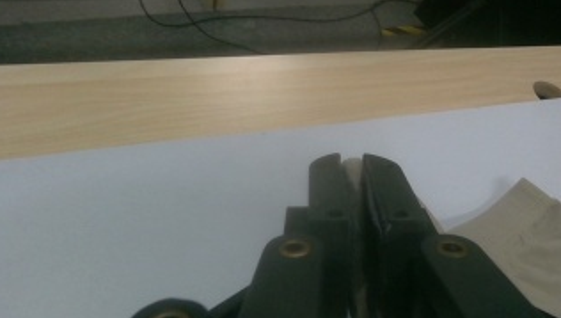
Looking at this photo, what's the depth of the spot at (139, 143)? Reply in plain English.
In camera coordinates, the spot at (139, 143) has a depth of 0.271 metres.

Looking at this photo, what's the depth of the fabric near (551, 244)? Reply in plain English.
In camera coordinates, the fabric near (551, 244) has a depth of 0.244 metres.

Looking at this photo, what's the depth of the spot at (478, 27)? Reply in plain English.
In camera coordinates, the spot at (478, 27) has a depth of 1.378 metres.

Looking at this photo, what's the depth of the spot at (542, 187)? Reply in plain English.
In camera coordinates, the spot at (542, 187) has a depth of 0.288 metres.

